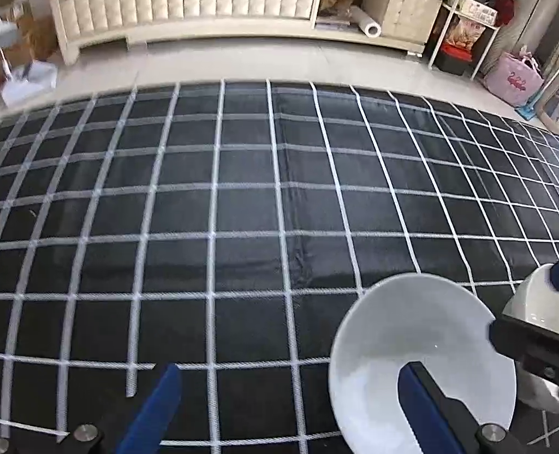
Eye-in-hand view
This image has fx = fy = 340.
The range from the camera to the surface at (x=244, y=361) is 0.178 m.
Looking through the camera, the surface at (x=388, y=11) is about 1.200 m away.
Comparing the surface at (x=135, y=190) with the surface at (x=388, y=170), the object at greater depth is the surface at (x=388, y=170).
